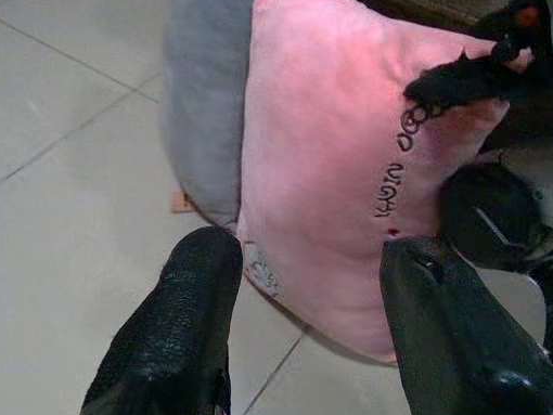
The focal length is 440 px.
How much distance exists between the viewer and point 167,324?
64mm

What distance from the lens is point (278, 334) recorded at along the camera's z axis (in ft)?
1.976

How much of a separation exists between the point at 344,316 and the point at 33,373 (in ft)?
1.362

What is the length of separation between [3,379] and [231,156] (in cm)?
42.1

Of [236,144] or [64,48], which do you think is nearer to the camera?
[236,144]

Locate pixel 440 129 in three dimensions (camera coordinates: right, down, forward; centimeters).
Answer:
(13.2, -6.2, 35.7)

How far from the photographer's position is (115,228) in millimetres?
720

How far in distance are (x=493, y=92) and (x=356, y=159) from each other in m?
0.129

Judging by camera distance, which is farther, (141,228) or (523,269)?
(141,228)

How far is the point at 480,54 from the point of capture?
0.314 meters

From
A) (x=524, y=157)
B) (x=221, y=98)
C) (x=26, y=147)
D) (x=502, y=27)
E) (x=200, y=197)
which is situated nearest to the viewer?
(x=502, y=27)

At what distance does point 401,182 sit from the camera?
0.393 metres

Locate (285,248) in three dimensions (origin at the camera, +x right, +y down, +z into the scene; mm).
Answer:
(12, 50, 537)

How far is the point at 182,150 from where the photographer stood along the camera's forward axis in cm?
65.5

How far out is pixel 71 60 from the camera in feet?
3.319

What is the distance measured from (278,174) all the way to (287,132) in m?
0.052

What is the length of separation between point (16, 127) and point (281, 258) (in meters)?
0.661

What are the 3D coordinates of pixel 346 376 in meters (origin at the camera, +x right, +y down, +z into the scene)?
(0.090, 0.216, 0.563)

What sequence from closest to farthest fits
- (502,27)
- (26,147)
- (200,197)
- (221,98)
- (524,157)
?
(502,27)
(524,157)
(221,98)
(200,197)
(26,147)

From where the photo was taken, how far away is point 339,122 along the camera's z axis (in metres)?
0.400

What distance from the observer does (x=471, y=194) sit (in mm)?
370

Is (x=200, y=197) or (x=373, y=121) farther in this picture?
(x=200, y=197)

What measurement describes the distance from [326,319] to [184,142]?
31.5 cm
